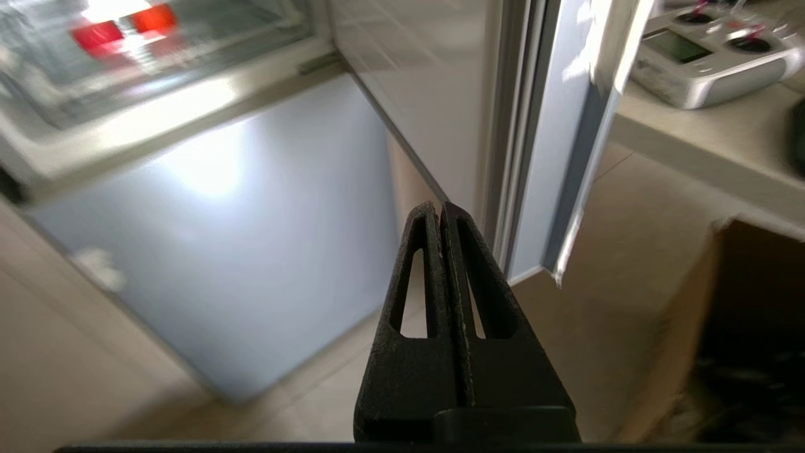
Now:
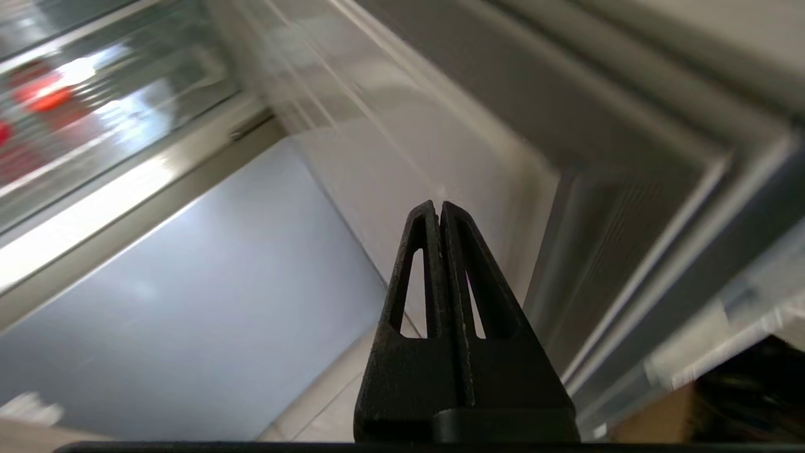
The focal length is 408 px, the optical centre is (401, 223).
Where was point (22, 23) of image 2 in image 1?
out of view
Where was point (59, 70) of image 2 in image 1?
out of view
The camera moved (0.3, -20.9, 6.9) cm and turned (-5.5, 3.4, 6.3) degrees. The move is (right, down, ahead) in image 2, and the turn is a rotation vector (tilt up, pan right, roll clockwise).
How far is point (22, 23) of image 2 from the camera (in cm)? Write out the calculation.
In image 1: out of view, so can't triangulate
Estimated depth ≈ 46.1 cm
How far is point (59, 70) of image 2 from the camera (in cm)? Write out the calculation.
In image 1: out of view, so can't triangulate
Estimated depth ≈ 50.0 cm
